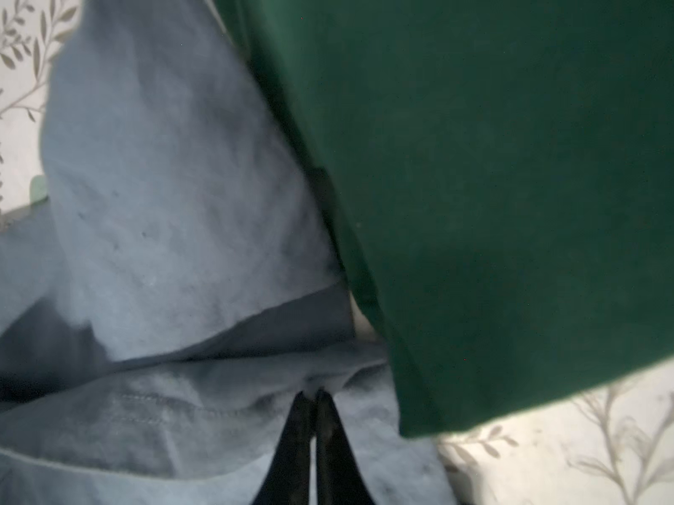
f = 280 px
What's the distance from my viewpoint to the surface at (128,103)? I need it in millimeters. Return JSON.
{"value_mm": 63}
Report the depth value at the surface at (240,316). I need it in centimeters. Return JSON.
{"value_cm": 10}
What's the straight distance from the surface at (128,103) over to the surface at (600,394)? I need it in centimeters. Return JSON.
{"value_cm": 16}
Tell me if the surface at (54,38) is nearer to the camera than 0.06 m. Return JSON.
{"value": false}
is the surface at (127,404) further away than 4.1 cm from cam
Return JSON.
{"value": true}
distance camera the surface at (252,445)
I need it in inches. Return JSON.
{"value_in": 4}
